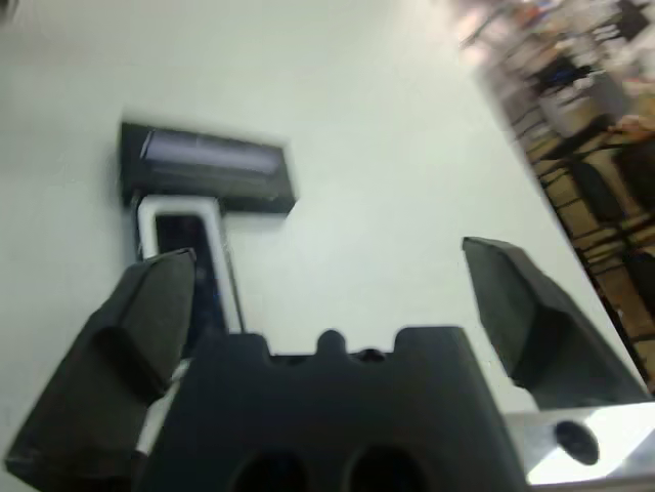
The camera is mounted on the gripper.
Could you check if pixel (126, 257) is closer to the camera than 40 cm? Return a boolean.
True

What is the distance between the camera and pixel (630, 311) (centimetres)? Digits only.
234.2

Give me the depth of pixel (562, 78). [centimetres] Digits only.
326.7

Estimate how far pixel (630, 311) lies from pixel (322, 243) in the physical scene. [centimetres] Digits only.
313.6

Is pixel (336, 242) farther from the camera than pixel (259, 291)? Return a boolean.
True

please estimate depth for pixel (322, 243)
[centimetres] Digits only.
26.7

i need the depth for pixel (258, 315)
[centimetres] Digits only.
21.4

